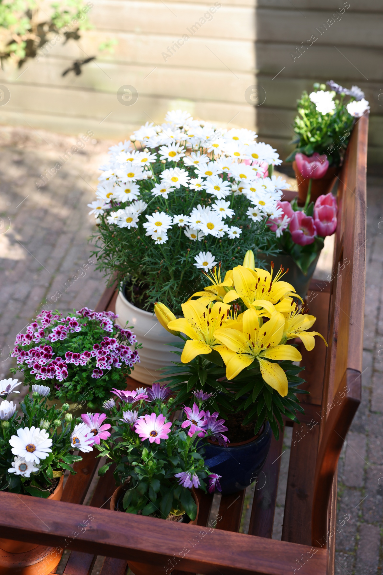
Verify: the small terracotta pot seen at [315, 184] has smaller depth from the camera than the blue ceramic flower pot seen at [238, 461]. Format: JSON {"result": false}
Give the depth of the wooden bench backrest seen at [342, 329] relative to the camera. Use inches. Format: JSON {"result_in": 55.7}
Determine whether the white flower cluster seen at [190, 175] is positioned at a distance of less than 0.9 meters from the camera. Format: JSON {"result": false}
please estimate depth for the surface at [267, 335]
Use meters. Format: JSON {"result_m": 1.384}
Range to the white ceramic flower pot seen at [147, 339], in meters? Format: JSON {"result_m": 1.731}
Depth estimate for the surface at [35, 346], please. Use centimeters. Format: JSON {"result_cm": 165.1}
